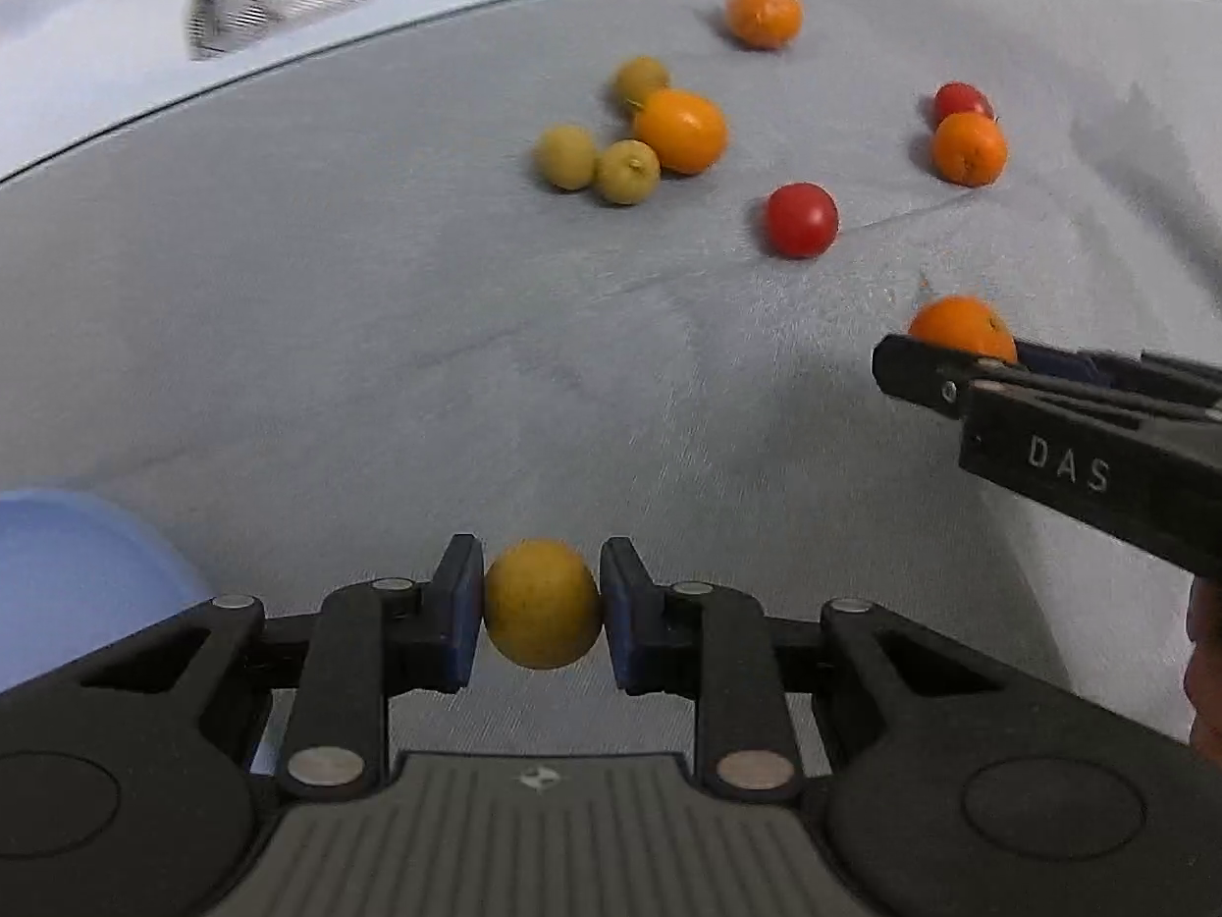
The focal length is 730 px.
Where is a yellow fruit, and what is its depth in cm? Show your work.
Position in the image: (542, 596)
Opposite edges: (542, 539), (542, 669)
Apparent size = 669 − 539 = 130 px
Real size ≈ 2.4 cm
Distance = focal length × real size / apparent size = 730 × 2.4 / 130 = 13.5 cm
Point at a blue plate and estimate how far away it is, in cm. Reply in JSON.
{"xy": [34, 578], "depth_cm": 21.0}
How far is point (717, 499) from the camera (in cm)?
23.4
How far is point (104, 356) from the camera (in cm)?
26.4
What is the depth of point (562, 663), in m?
0.13
